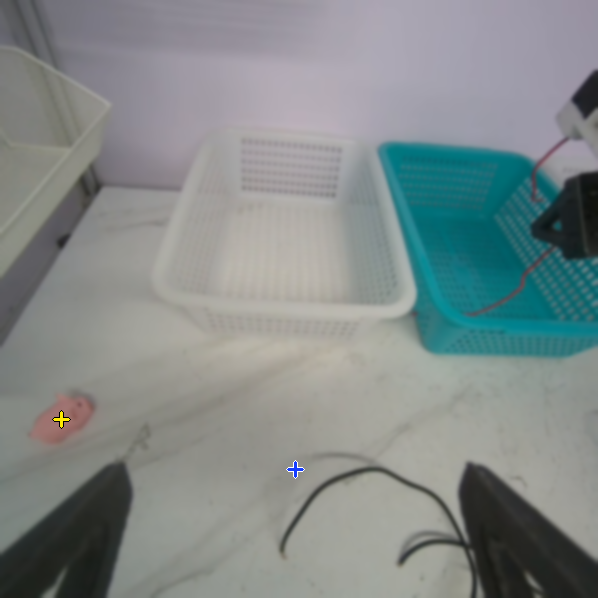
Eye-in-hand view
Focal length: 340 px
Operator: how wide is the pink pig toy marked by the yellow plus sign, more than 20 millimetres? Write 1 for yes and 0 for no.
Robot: 1
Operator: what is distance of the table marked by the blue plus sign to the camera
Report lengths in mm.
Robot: 324 millimetres
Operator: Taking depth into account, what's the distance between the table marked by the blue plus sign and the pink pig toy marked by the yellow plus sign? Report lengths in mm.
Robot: 221 millimetres
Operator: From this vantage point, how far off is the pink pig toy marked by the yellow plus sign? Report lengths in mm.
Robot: 311 millimetres
